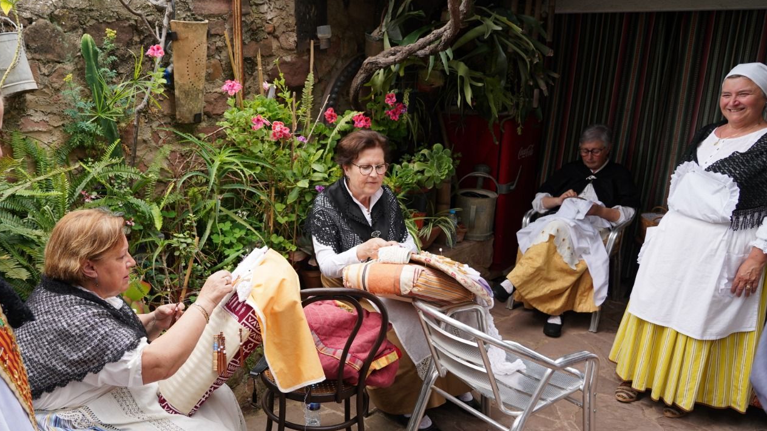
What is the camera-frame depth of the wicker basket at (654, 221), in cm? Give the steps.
Edge pixels: (666, 208), (639, 237)
Actual size parallel to the image plane ≈ 27.9 cm
Size in the image = √((666 - 639)² + (237 - 208)²) = 40 px
Focal length ≈ 640 px
Distance = focal length · actual size / size in the image = 640 · 27.9 / 40 = 446.4 cm
